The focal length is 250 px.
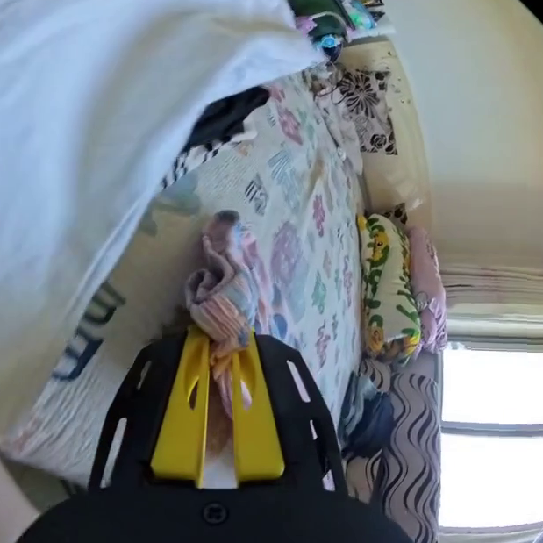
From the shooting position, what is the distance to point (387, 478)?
2.841 feet

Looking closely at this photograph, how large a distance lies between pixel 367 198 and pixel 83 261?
2.20m

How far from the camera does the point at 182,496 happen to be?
37mm

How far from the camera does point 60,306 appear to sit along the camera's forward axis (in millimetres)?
59

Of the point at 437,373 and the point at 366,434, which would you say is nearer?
the point at 366,434

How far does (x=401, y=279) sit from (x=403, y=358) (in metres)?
0.49

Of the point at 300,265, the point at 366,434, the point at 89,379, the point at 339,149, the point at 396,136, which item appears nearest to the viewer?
the point at 89,379

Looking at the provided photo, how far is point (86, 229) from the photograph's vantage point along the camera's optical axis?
0.200 feet

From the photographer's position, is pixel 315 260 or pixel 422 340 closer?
pixel 315 260

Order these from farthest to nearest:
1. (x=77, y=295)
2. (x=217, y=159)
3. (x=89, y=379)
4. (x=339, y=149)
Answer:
(x=339, y=149), (x=217, y=159), (x=89, y=379), (x=77, y=295)

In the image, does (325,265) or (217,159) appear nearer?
(217,159)

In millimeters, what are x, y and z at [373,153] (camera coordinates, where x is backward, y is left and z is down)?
(-1727, -784, -901)

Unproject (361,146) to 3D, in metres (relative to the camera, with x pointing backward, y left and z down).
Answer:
(-1.591, -0.645, -0.875)

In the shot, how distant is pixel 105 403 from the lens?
0.462 feet

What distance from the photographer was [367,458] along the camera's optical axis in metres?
0.95

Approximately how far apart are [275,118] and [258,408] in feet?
1.99

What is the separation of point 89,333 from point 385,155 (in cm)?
210.7

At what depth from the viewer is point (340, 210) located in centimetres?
101.7

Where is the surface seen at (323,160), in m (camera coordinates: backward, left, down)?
(-0.873, -0.198, -0.408)

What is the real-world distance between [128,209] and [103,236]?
0.01 meters

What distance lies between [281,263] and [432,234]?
7.561 feet

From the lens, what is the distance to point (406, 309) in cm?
127.1

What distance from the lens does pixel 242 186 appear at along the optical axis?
35.5cm
